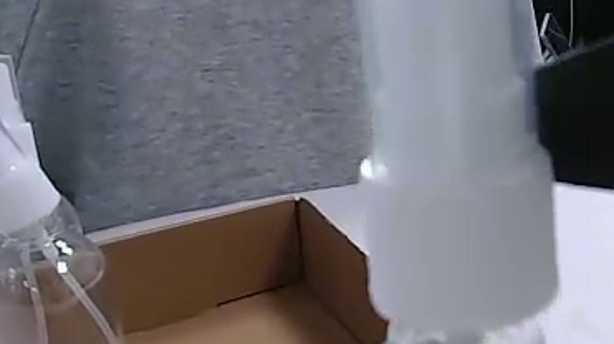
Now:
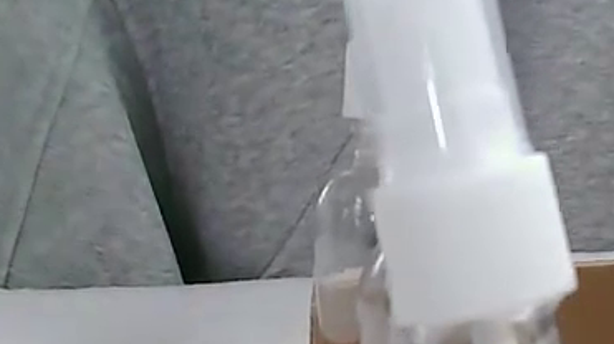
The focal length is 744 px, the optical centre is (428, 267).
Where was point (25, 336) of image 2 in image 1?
out of view
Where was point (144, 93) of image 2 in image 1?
out of view
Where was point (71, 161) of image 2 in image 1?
out of view
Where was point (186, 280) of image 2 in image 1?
out of view
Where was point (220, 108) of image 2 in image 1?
out of view
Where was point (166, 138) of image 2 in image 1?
out of view
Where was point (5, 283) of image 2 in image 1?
out of view
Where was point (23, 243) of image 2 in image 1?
out of view
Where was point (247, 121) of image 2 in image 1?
out of view
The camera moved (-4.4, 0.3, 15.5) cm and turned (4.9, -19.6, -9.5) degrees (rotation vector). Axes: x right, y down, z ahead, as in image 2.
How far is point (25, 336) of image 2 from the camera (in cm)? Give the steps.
Same point in image 1: out of view, so can't triangulate
Depth ≈ 30.4 cm
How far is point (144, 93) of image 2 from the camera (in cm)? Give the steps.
Same point in image 1: out of view, so can't triangulate
Depth ≈ 32.7 cm
